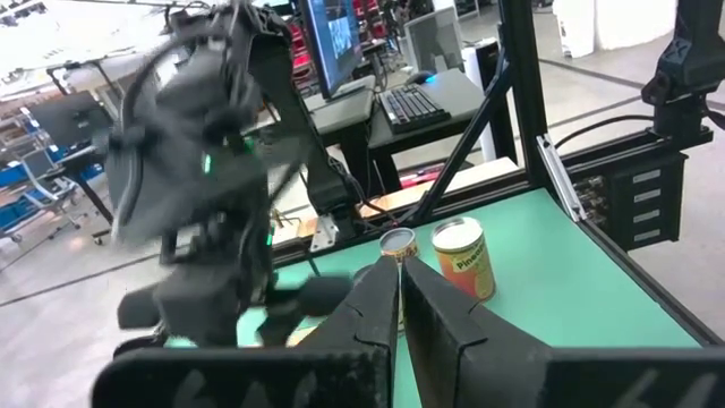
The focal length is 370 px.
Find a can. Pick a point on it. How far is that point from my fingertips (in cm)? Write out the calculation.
Where the fingertips would meet: at (399, 271), depth ≈ 11.0 cm
Can: at (459, 239), depth ≈ 46.0 cm
Ahead = object depth - fingertip depth = 46.0 - 11.0 = 35.0 cm
Right of the fingertips ≈ 10.7 cm
Down from the fingertips ≈ 2.1 cm
Straight-line distance = sqrt(ahead^2 + right^2 + down^2) = sqrt(35.0^2 + 10.7^2 + 2.1^2) = 36.7 cm
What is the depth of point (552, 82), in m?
3.628
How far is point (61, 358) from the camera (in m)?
2.360
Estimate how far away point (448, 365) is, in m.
0.063
